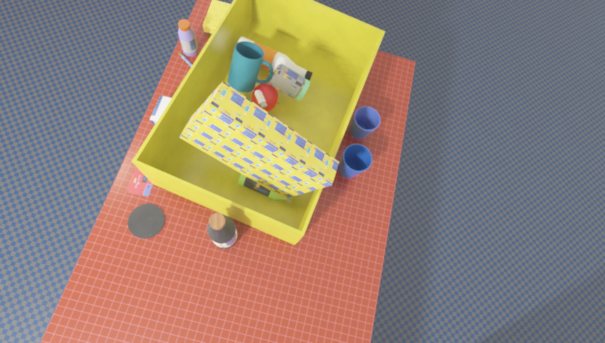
Q: Find the real distance, not the image one, between the spot at pixel (x=263, y=17) and the bottle at (x=222, y=231).
[A] 4662 mm
[B] 2476 mm
[C] 1316 mm
[D] 699 mm
A: D
Q: Depth reading at the box at (x=258, y=144)?
[A] 686 mm
[B] 1472 mm
A: A
Q: From where this photo was taken, how far away is the cup at (x=365, y=121)?
[A] 1544 mm
[B] 445 mm
[C] 674 mm
[D] 1020 mm
A: D
Q: I'd like the distance from the camera to the coaster at (x=146, y=221).
[A] 1841 mm
[B] 870 mm
A: B
Q: Say which is nearer to the lens: the spot at pixel (x=8, y=58) or the spot at pixel (x=18, y=270).
[A] the spot at pixel (x=8, y=58)
[B] the spot at pixel (x=18, y=270)
A: B
